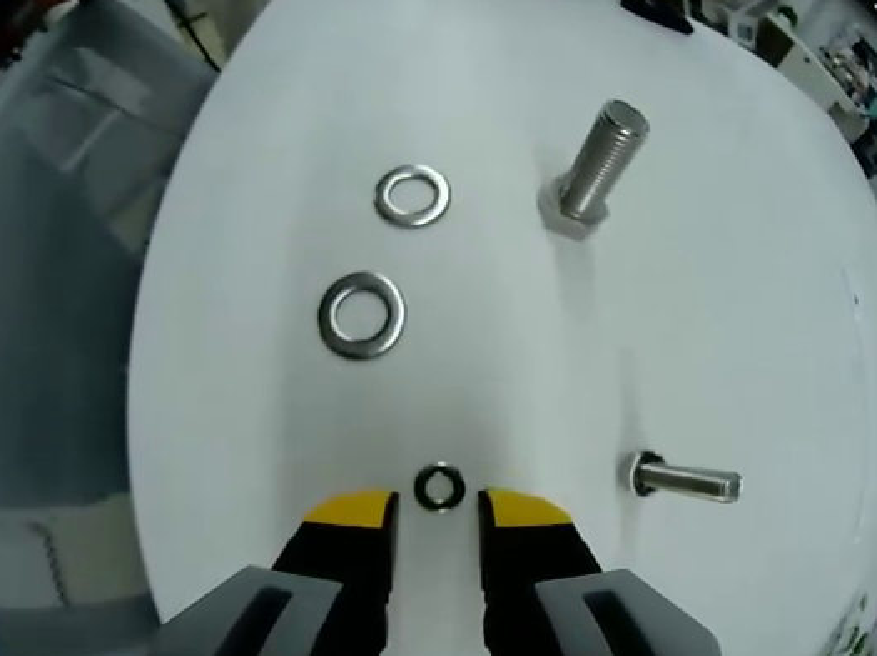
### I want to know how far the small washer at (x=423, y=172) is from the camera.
~154 mm

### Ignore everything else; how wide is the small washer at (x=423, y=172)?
~33 mm

